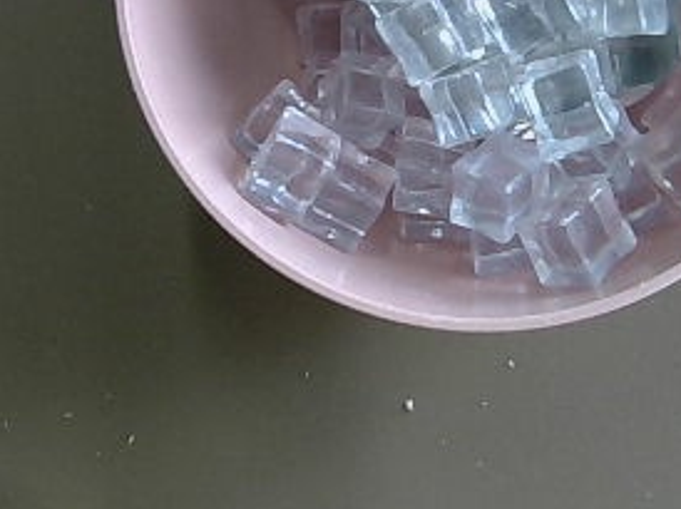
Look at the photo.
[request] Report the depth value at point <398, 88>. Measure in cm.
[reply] Point <398, 88> sits about 34.2 centimetres away.
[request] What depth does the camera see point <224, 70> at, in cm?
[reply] Maybe 35.7 centimetres.
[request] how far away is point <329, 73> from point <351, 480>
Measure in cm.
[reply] It comes to 14.1 centimetres.
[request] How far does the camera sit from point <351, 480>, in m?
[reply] It's 0.402 metres away.
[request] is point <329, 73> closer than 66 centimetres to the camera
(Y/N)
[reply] Y
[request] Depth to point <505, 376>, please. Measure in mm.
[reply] Roughly 397 millimetres from the viewpoint.
